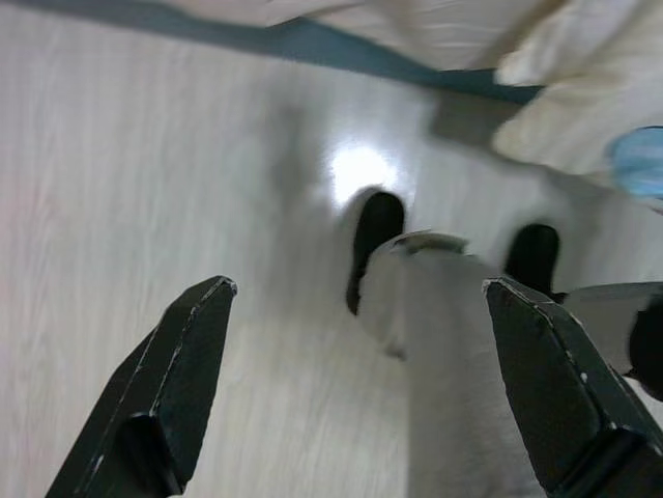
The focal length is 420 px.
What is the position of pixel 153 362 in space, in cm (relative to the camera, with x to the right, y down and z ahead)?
(-3.2, 2.0, 7.4)

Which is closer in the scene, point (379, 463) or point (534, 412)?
point (534, 412)

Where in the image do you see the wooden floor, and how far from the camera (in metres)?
[135,187], 0.622 metres

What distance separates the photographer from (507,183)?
0.629m

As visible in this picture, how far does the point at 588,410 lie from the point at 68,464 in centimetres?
8.2

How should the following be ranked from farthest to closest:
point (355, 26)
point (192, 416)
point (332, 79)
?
1. point (332, 79)
2. point (355, 26)
3. point (192, 416)

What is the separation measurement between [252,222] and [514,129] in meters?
0.396

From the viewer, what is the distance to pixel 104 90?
59.2 centimetres

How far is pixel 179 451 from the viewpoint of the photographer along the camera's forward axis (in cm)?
7.4

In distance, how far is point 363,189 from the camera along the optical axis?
2.048 ft

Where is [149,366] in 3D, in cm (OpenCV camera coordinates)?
(-3.2, 2.1, 7.4)

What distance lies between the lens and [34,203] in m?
0.623

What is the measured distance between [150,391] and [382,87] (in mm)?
594

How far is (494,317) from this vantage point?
4.33 inches

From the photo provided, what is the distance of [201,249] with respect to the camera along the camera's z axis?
2.099ft

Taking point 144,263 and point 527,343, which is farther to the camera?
point 144,263

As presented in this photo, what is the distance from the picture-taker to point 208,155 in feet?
2.012
